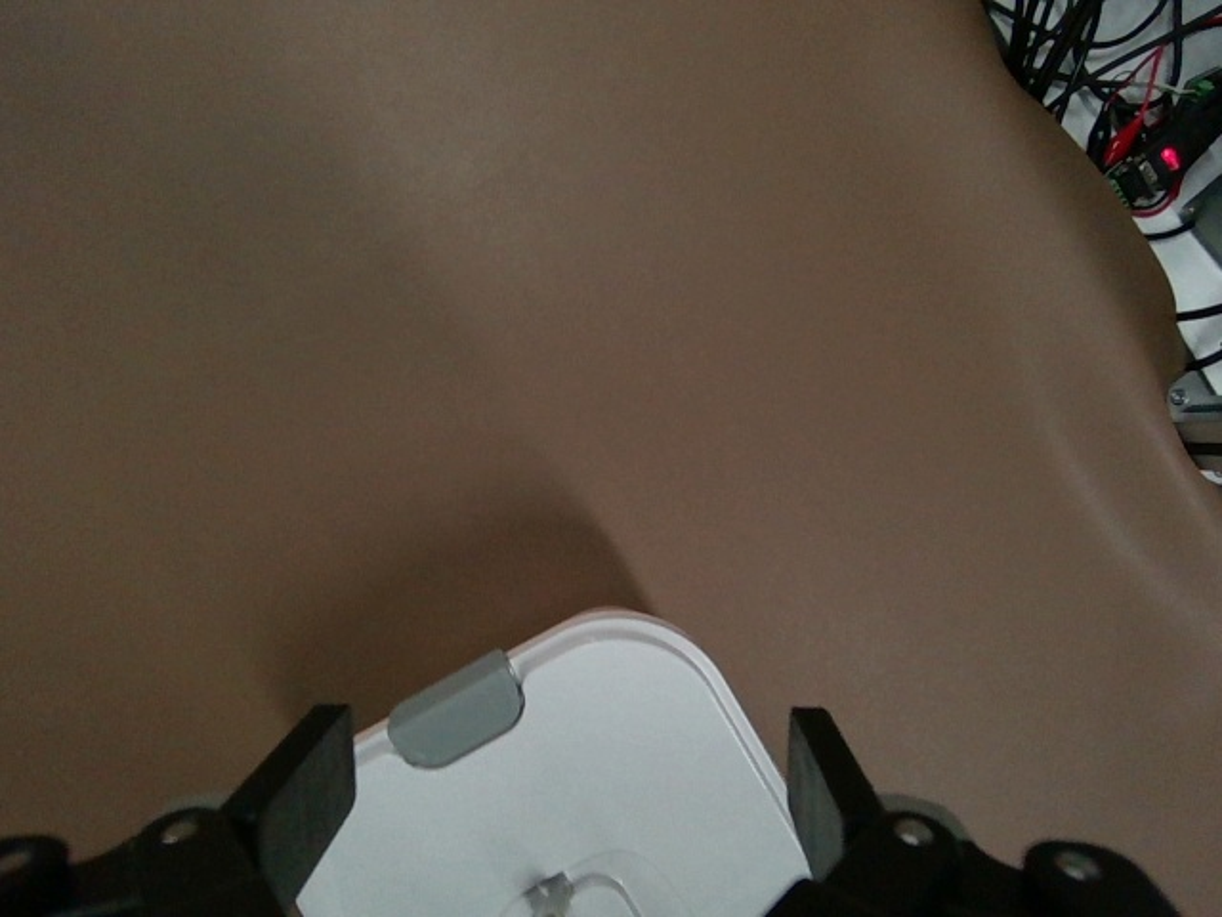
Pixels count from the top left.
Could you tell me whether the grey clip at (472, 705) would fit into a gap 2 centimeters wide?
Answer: No.
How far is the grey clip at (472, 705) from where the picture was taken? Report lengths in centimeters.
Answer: It's roughly 34.5 centimeters from the lens.
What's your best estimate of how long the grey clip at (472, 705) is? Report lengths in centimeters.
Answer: 6.5 centimeters.
